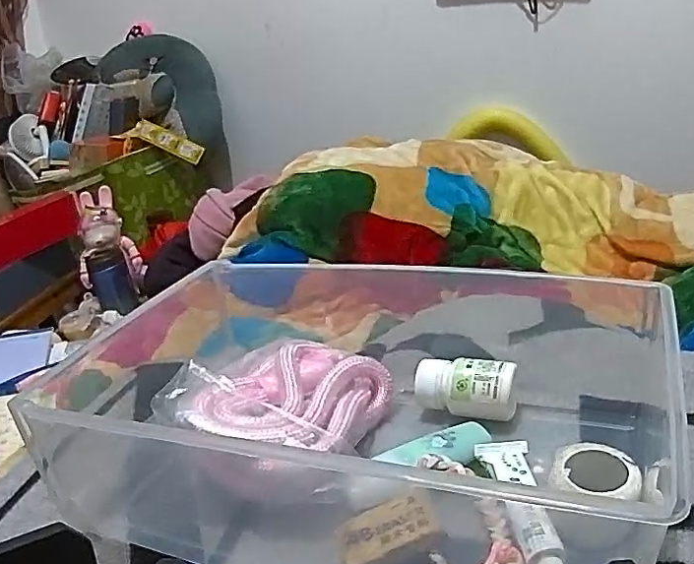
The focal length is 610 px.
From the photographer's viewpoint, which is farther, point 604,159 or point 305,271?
point 604,159

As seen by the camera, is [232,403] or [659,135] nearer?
[232,403]

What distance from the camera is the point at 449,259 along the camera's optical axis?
0.79 metres

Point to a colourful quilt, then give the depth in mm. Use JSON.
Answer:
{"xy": [600, 224], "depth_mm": 794}

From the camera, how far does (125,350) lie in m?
0.29

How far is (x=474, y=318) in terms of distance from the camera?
0.995 ft

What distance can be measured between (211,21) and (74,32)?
2.037 feet

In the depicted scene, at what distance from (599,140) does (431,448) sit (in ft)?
5.16

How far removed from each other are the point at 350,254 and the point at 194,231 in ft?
1.42

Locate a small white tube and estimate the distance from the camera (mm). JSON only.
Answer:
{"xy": [541, 534], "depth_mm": 149}

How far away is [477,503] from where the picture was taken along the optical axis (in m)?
0.15

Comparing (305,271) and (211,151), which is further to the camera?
(211,151)

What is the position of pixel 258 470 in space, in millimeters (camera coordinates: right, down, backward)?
(-28, 58, -183)

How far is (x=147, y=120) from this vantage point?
5.930ft

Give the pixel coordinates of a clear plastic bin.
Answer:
(674,392)

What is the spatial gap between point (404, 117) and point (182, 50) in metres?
0.75

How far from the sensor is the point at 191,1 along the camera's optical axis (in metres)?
1.84

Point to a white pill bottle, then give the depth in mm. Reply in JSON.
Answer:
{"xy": [468, 386], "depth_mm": 287}

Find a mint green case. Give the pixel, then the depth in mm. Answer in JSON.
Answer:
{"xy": [428, 443], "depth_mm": 260}

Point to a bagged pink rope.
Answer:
(295, 387)

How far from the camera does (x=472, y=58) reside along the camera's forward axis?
64.42 inches

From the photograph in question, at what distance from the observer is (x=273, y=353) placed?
31.9 cm

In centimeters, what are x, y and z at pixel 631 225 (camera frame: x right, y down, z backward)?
(37.9, -9.0, -76.2)
